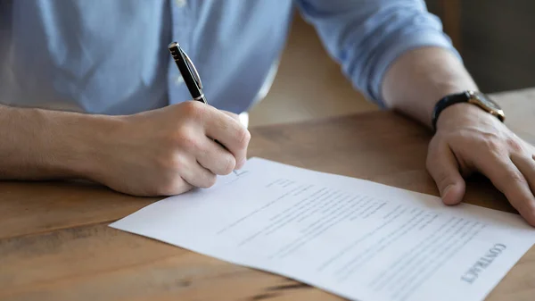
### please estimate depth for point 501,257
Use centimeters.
63.9 centimetres

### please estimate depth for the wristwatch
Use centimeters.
83.4 centimetres

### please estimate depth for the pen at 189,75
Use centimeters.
74.9 centimetres

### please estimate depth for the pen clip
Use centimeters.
76.0 centimetres

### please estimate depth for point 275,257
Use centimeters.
63.1 centimetres

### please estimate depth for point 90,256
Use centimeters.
63.7 centimetres

